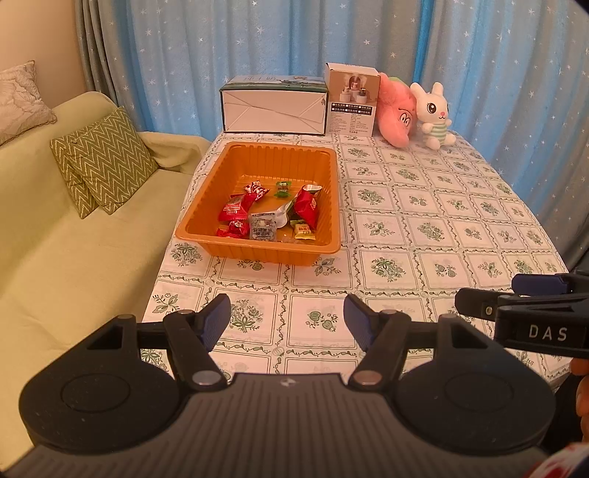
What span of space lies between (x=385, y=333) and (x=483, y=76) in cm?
108.5

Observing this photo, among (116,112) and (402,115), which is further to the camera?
(116,112)

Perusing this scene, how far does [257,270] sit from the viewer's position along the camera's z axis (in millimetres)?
382

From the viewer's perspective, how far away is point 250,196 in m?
0.464

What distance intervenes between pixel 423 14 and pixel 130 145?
1249mm

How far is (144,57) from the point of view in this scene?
37.71 inches

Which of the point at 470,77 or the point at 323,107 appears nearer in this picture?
the point at 323,107

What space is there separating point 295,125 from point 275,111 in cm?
6.6

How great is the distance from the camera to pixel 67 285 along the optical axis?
690 millimetres

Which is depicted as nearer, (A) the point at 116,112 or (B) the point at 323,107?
(B) the point at 323,107

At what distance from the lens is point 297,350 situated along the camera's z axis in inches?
11.80

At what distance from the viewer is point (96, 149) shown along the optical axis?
0.891 m

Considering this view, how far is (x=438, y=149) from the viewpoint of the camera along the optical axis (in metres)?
0.686

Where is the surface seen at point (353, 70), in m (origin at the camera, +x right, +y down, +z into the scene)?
(0.167, -0.414, 0.599)

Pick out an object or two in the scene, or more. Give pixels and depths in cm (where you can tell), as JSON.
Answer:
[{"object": "orange tray", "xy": [258, 253]}, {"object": "snacks", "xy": [271, 215], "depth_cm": 42.9}]

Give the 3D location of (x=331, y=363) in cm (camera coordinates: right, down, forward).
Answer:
(5.0, 15.1, 28.7)

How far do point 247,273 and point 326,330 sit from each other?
0.135 meters

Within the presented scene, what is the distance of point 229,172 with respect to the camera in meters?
0.498
